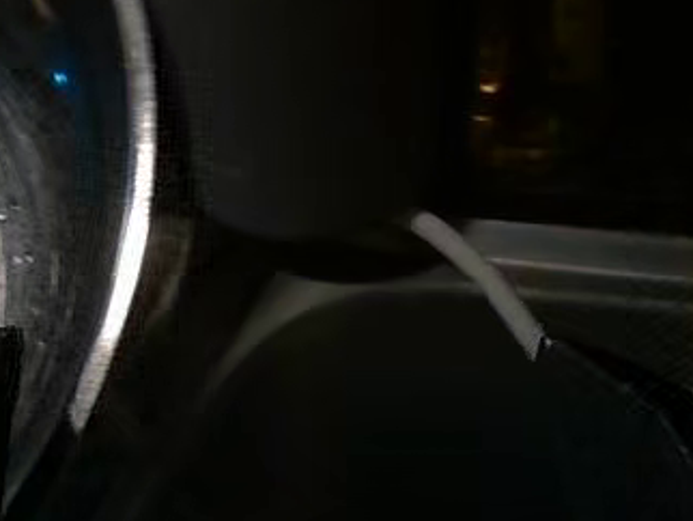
The real-world distance between the spot at (x=586, y=50) and the spot at (x=569, y=138) is approximately 0.037 m.
The distance separating the spot at (x=194, y=485) and the spot at (x=112, y=386) is roughly 0.232 m.
Of the spot at (x=5, y=395) and the spot at (x=194, y=485), the lower depth value goes to the spot at (x=5, y=395).
The direct distance between the spot at (x=29, y=141) and the spot at (x=343, y=164) works out to 0.223 m.
The photo places the spot at (x=29, y=141) at a depth of 0.130 m.
